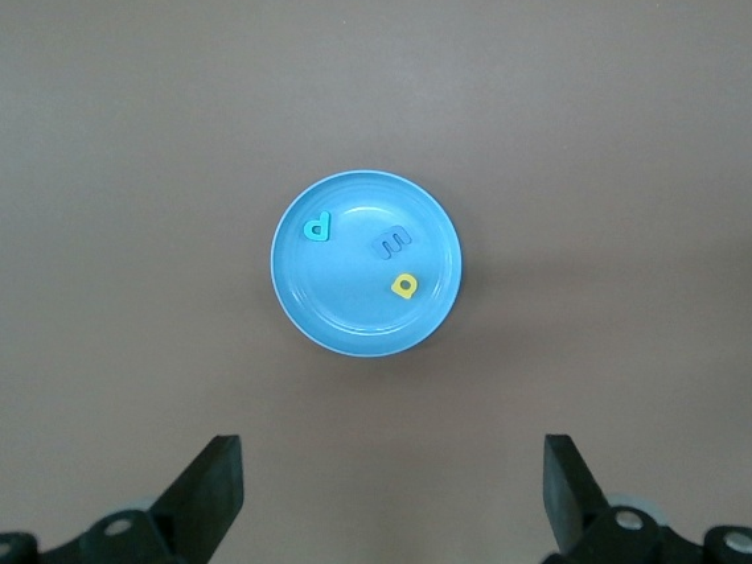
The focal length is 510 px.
What's the range from the camera to the blue plate? [millimeters] Roughly is fine.

550

Any idea how wide the blue plate is? [millimeters] Roughly is fine.

198

